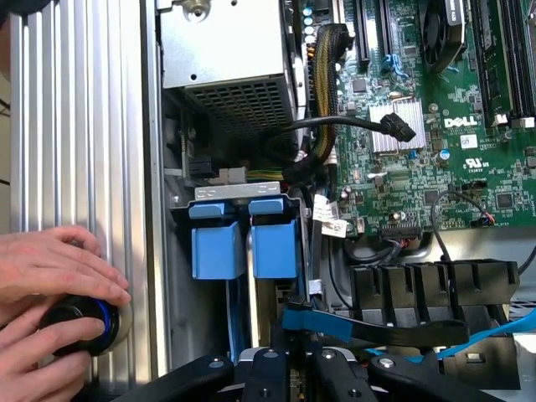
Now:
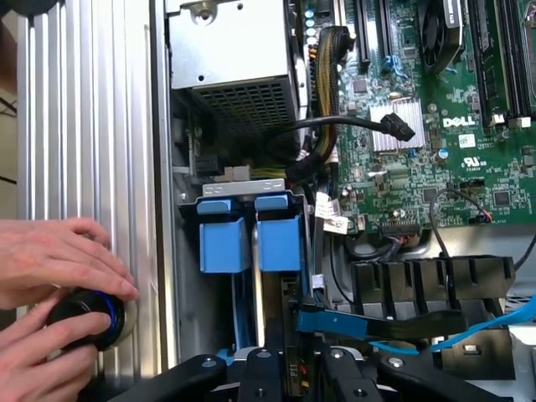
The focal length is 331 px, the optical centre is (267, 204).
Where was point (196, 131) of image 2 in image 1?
[189, 132]
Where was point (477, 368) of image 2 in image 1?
[481, 376]
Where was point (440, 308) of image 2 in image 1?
[441, 315]
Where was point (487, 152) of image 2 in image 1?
[490, 152]
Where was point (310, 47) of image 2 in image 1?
[308, 45]
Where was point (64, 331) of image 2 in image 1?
[53, 336]
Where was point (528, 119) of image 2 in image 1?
[531, 119]
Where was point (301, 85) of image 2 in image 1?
[299, 84]
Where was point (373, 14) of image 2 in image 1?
[372, 12]
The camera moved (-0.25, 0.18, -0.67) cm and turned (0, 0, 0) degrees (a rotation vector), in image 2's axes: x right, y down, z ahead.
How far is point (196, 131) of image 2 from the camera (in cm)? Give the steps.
Same point in image 1: (189, 132)
Lens distortion: small
With the camera's turn undone = (189, 132) rotated by (0, 0, 0) degrees = (189, 132)
Disparity in x = 189 − 196 = -7 px, too small to triangulate
Estimated depth ≈ 19.9 cm
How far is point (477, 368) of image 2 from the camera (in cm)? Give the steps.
Same point in image 1: (481, 376)
Lens distortion: small
With the camera's turn undone = (481, 376) rotated by (0, 0, 0) degrees = (481, 376)
Disparity in y = 376 − 368 = 8 px, too small to triangulate
Estimated depth ≈ 20.1 cm
